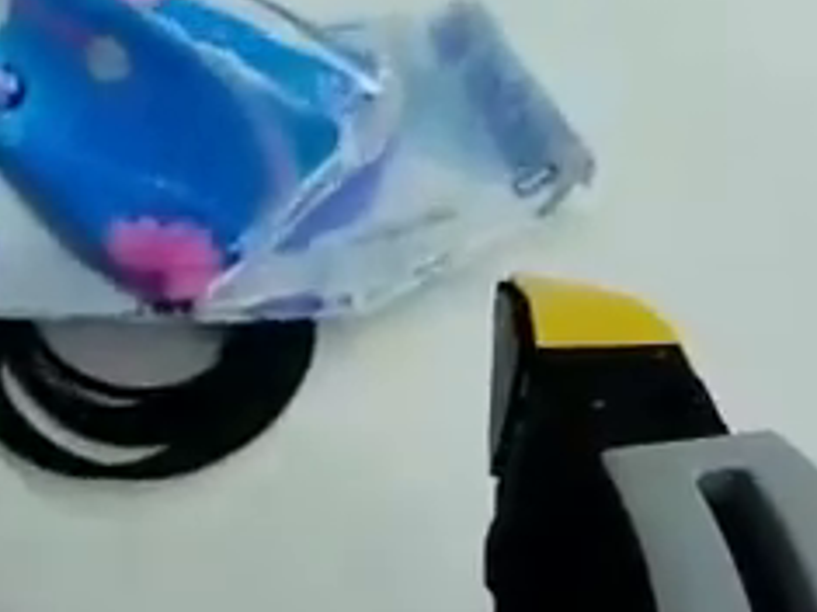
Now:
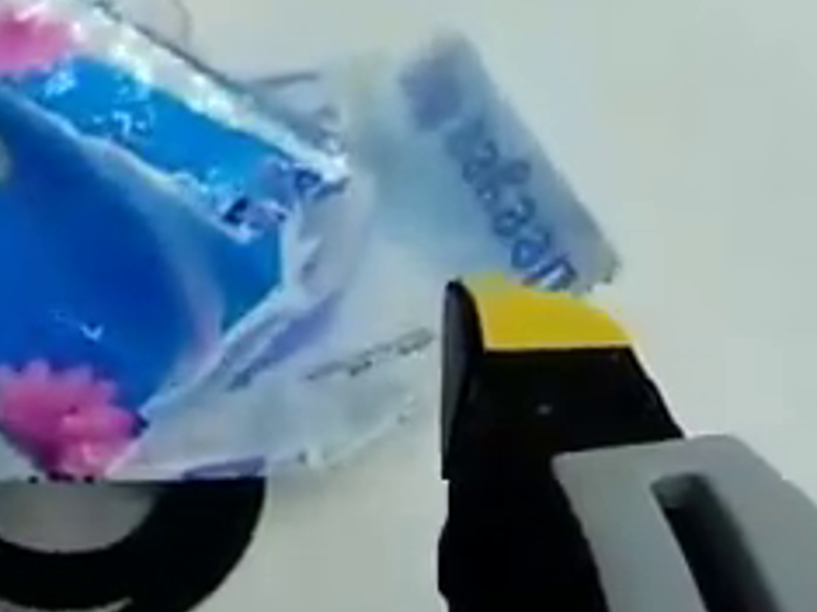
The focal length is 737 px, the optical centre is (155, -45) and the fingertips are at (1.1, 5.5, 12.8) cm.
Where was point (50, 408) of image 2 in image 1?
[159, 248]
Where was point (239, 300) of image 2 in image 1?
[309, 167]
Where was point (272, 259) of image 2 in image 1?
[336, 133]
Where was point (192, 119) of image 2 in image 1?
[273, 46]
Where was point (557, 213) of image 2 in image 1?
[547, 126]
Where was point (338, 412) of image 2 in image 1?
[379, 265]
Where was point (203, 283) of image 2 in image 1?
[285, 155]
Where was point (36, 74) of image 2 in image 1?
[147, 3]
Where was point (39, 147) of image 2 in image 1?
[158, 52]
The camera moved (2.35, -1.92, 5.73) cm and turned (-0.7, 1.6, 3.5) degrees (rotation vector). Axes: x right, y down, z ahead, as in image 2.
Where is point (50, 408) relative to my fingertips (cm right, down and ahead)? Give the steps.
Match in image 1: (159, 248)
Lens distortion: too large to triangulate
Estimated depth ≈ 13.8 cm
Right of the camera ≈ -2.3 cm
Down from the camera ≈ 9.9 cm
From the fingertips = (right, down, depth) - fingertips = (-2.3, 9.9, 13.8) - (1.1, 5.5, 12.8) = (-3.4, 4.4, 1.0) cm
Would the fingertips close on that exact spot? no
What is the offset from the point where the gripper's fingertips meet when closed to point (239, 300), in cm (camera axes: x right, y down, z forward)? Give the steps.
Match in image 1: (309, 167)
Lens distortion: too large to triangulate
Estimated depth ≈ 13.8 cm
Right of the camera ≈ 1.7 cm
Down from the camera ≈ 7.1 cm
From the fingertips = (right, down, depth) - fingertips = (1.7, 7.1, 13.8) - (1.1, 5.5, 12.8) = (0.6, 1.6, 1.0) cm
Would the fingertips close on that exact spot? maybe
